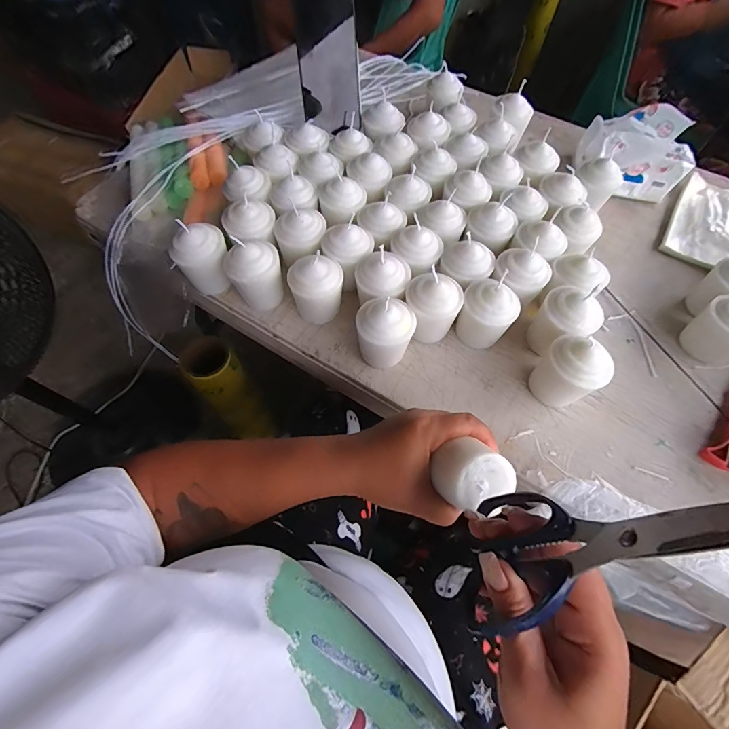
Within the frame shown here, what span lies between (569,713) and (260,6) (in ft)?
5.77

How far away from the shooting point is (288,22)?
1.35 meters

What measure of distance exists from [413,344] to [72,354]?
4.109ft

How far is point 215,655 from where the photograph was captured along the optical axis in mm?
189

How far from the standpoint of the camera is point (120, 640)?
0.577ft

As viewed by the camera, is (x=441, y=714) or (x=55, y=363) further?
(x=55, y=363)

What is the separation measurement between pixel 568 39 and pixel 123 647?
2350 mm

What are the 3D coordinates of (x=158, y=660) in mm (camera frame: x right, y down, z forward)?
(-92, 132, 175)

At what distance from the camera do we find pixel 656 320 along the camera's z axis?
18.25 inches

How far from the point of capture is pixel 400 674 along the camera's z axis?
9.10 inches

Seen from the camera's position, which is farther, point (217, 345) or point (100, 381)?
point (100, 381)

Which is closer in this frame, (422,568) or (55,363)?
(422,568)

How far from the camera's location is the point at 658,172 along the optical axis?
532 millimetres

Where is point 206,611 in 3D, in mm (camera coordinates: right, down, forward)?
(-81, 127, 201)

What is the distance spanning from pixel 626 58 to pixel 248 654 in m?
1.56

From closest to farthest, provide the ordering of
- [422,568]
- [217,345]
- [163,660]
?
[163,660]
[422,568]
[217,345]

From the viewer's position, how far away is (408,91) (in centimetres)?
68.8

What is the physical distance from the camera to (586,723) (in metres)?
0.18

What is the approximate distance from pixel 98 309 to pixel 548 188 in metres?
1.52

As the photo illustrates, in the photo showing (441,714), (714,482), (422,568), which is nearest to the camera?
(441,714)

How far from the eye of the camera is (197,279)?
44.1cm

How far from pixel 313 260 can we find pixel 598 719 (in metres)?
0.38

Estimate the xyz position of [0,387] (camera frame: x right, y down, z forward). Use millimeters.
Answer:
(-606, 39, 652)
